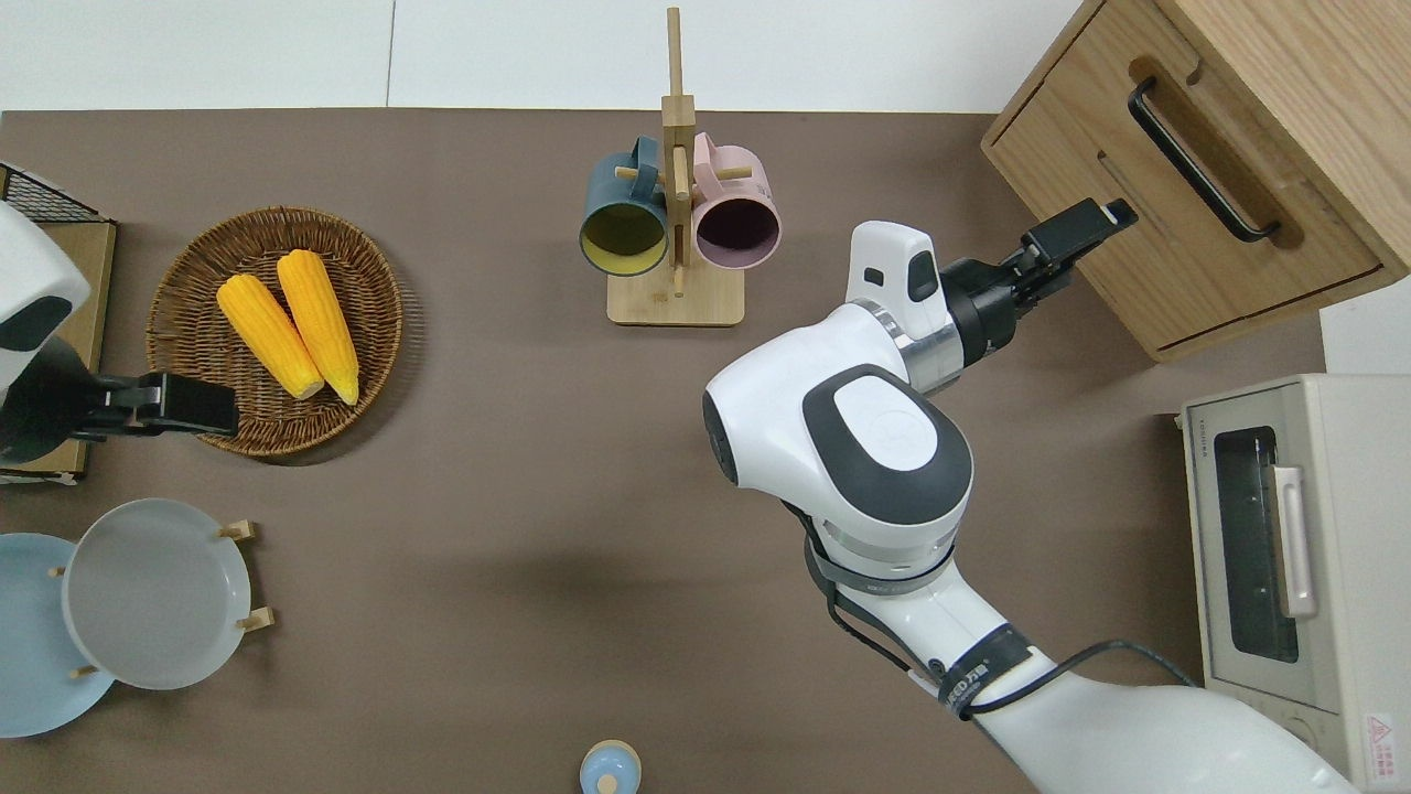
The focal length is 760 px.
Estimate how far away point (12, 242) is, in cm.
35.4
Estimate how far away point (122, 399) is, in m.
0.44
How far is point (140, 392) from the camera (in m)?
0.44
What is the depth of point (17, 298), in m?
0.35
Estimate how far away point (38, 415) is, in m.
0.39
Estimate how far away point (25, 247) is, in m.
0.35
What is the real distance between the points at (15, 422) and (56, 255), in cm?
9.1
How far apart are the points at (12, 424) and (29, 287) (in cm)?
7.9
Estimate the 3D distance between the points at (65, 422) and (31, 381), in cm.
3.4
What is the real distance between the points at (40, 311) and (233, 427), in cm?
17.4
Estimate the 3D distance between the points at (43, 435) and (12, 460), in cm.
2.6
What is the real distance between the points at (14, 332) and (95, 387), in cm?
8.0
